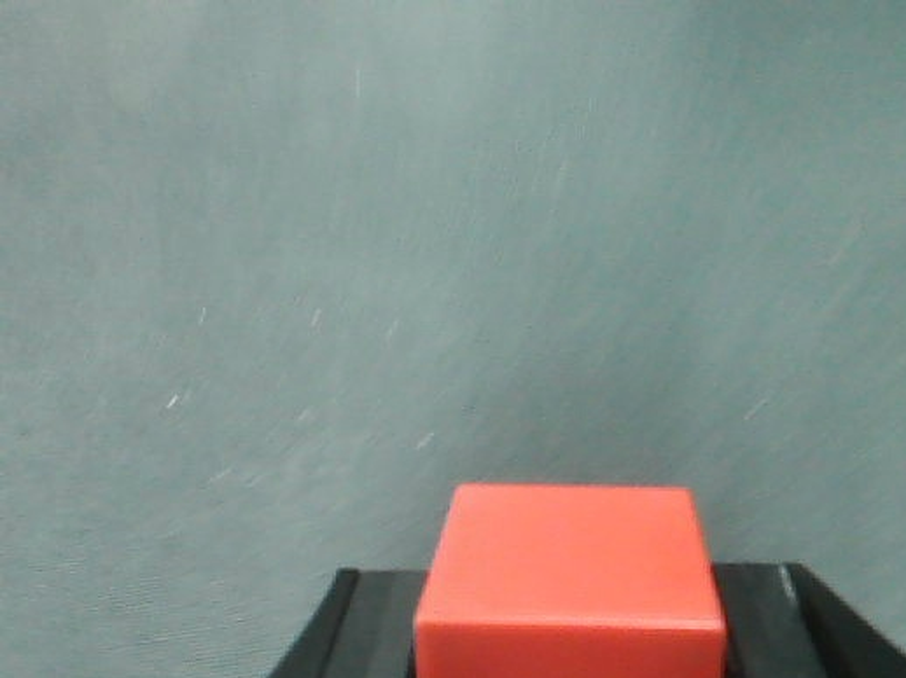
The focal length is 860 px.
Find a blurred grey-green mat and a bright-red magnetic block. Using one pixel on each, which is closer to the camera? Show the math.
Blurred grey-green mat: pixel (560, 245), depth ≈ 33.5 cm
Bright-red magnetic block: pixel (571, 647), depth ≈ 9.4 cm
Depths: 9.4 < 33.5
Closer to the camera: bright-red magnetic block
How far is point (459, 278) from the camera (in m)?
0.33
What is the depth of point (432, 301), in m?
0.33
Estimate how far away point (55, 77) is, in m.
0.40
